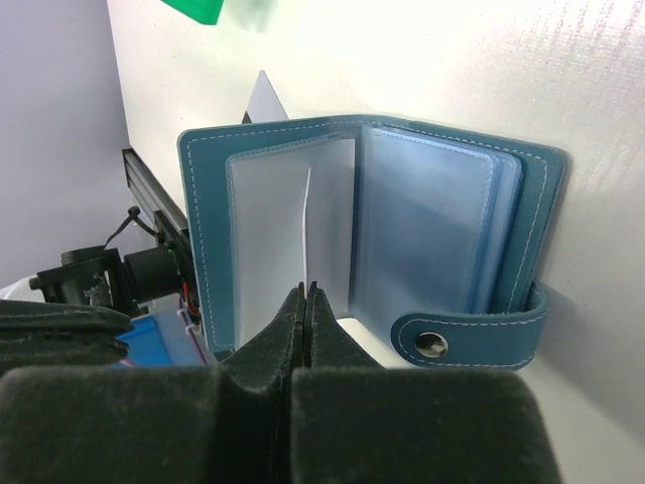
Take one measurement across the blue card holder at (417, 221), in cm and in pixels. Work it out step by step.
Actual size ≈ 11.7 cm
Edge pixels: (189, 225), (538, 251)
Apparent size = √((538 - 189)² + (251 - 225)²) = 350 px
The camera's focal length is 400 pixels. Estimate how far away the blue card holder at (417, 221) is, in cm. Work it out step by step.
Depth = focal length · actual size / apparent size = 400 · 11.7 / 350 = 13.4 cm
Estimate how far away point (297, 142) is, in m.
0.151
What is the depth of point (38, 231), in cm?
66.3
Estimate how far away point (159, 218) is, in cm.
52.8
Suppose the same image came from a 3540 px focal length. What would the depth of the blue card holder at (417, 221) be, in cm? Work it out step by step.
Depth = focal length · actual size / apparent size = 3540 · 11.7 / 350 = 118.3 cm
